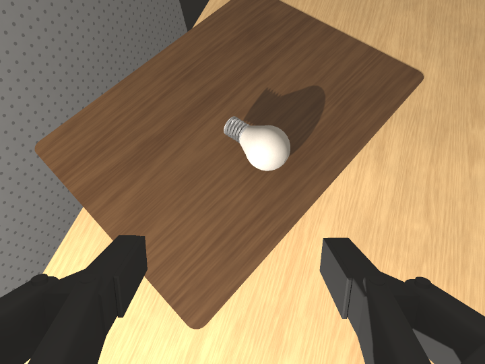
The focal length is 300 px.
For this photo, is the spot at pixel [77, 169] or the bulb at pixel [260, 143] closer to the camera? The bulb at pixel [260, 143].
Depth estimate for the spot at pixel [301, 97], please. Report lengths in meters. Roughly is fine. 0.42 m.
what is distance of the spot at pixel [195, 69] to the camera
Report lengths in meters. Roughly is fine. 0.46 m.
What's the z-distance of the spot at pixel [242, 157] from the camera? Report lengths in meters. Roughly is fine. 0.39 m.
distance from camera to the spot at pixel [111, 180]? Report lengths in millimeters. 384 mm.
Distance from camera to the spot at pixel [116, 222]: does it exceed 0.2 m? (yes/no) Yes.
